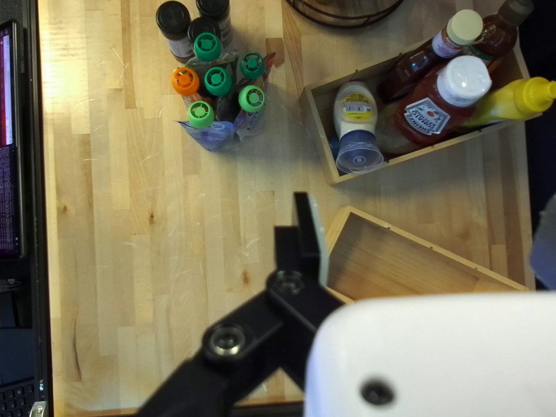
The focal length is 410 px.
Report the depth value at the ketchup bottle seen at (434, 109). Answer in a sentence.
Relative to the camera, the ketchup bottle seen at (434, 109) sits at a depth of 19.7 inches.
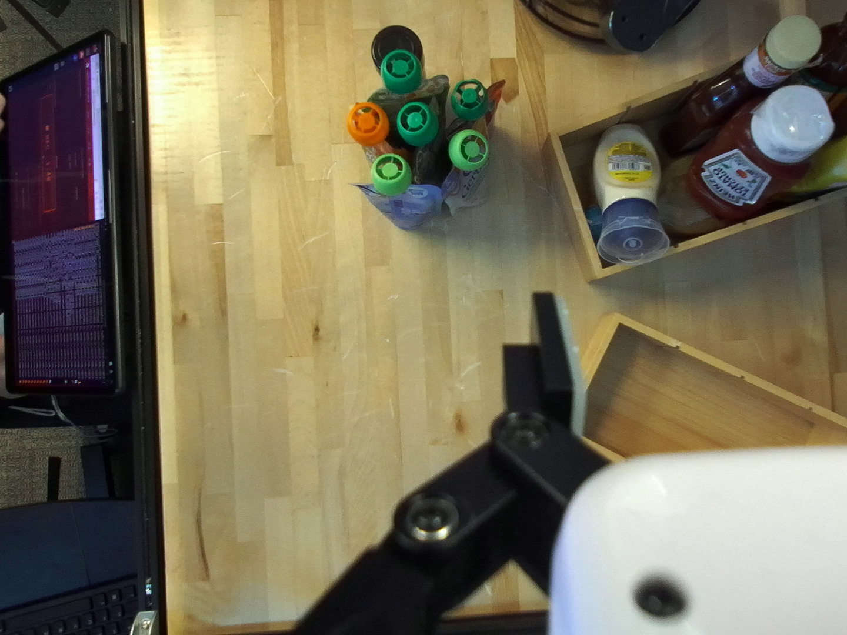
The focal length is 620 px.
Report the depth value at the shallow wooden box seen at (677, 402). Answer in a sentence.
Relative to the camera, the shallow wooden box seen at (677, 402) sits at a depth of 25.0 inches.
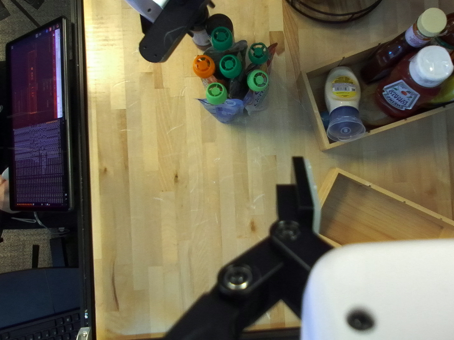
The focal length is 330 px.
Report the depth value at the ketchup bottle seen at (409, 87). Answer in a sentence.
Relative to the camera, the ketchup bottle seen at (409, 87) sits at a depth of 19.5 inches.
